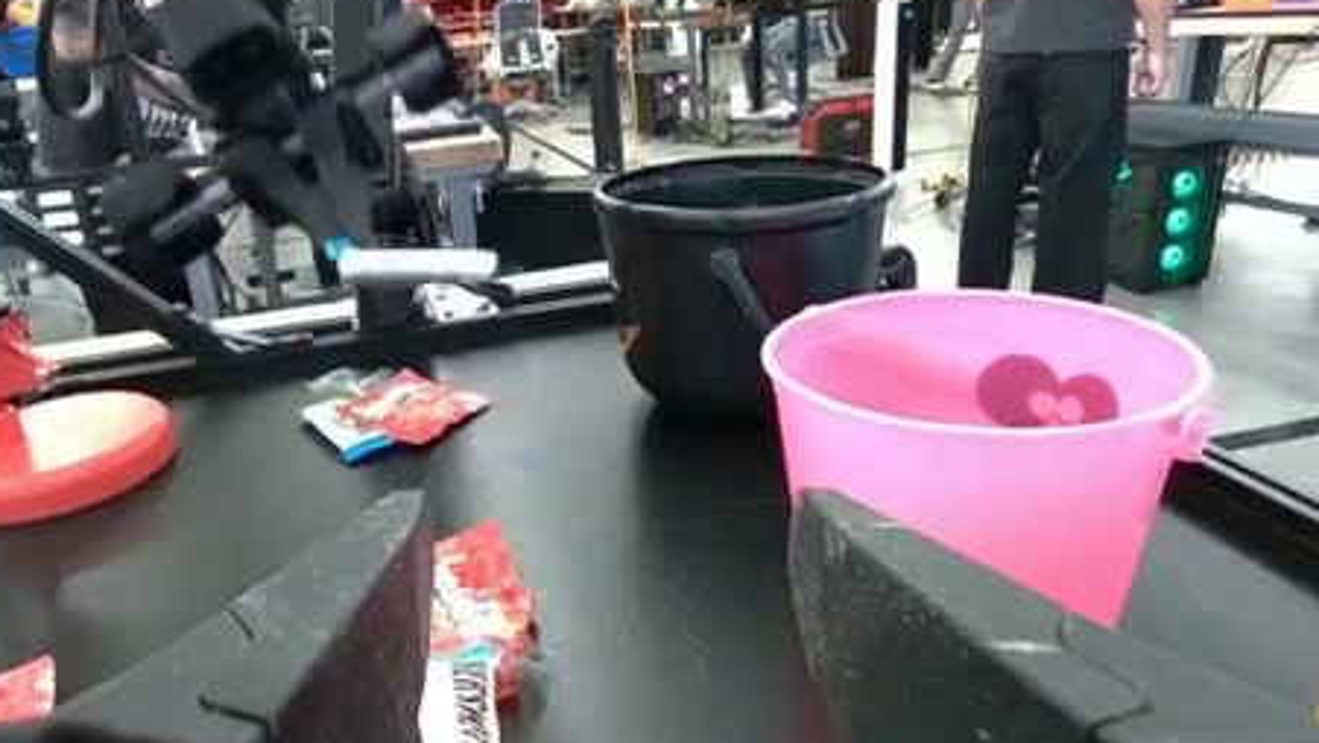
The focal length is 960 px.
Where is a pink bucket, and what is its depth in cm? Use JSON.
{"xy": [981, 387], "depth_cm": 40.7}
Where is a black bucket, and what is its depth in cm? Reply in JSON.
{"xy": [741, 238], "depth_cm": 49.6}
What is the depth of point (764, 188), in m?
0.640
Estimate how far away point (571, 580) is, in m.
0.438
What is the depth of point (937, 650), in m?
0.077
